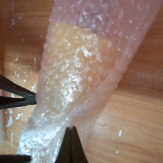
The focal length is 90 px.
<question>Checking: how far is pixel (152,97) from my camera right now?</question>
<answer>5.8 inches.</answer>
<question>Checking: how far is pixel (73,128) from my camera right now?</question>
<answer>3.5 inches.</answer>
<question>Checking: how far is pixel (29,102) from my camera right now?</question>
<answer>5.8 inches.</answer>
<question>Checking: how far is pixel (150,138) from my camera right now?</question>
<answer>6.1 inches.</answer>
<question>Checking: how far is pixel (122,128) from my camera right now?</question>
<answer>6.4 inches.</answer>
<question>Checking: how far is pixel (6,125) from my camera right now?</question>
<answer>9.1 inches.</answer>
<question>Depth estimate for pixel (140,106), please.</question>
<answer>6.0 inches.</answer>
